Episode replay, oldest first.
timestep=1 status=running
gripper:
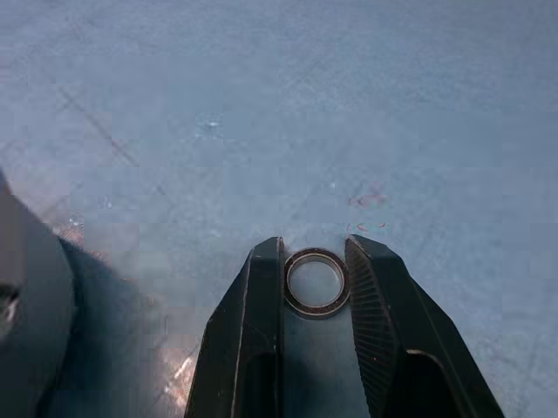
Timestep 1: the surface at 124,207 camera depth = 0.12 metres
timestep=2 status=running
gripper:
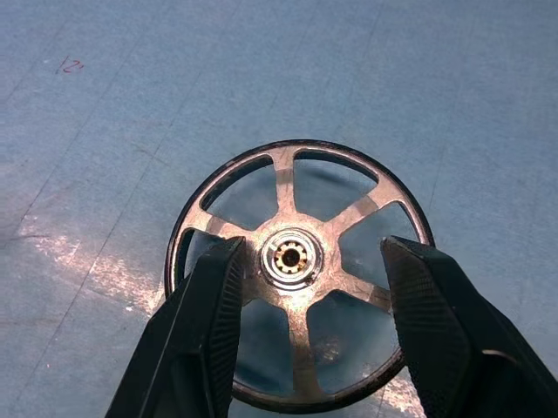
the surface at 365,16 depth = 0.19 metres
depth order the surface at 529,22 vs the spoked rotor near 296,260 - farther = The surface at 529,22
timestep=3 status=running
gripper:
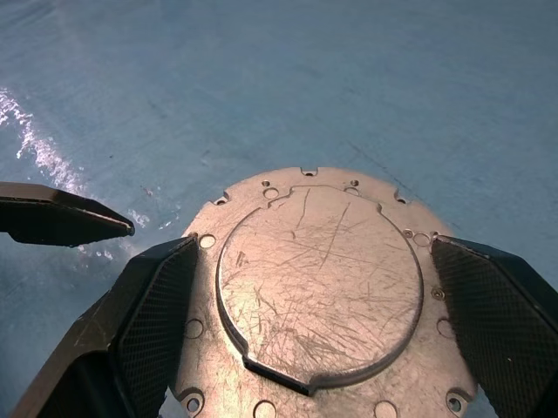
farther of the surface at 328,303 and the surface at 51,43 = The surface at 51,43
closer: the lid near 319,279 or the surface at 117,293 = The surface at 117,293
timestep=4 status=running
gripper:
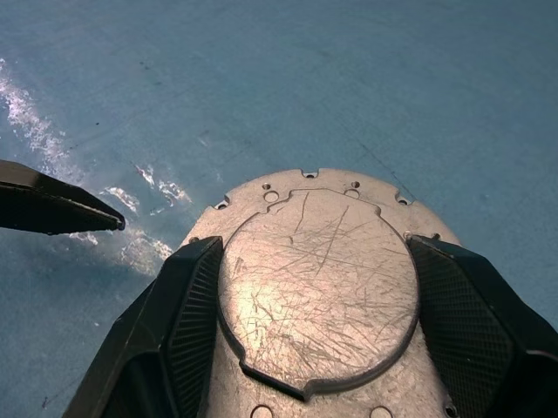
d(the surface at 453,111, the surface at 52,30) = 0.29 metres
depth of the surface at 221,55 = 0.25 metres
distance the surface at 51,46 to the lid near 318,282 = 0.27 metres
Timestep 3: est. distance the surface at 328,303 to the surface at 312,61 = 0.23 metres
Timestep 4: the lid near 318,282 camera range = 0.09 metres
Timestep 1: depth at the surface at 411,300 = 0.07 metres
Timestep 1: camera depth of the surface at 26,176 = 0.13 metres
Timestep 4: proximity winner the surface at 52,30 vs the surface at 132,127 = The surface at 132,127
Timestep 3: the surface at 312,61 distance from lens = 0.27 metres
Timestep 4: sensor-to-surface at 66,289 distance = 0.15 metres
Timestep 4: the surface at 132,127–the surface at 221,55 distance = 0.09 metres
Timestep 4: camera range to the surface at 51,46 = 0.25 metres
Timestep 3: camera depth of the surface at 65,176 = 0.22 metres
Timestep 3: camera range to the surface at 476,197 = 0.18 metres
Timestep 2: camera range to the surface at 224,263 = 0.08 metres
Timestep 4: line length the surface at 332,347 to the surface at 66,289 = 0.13 metres
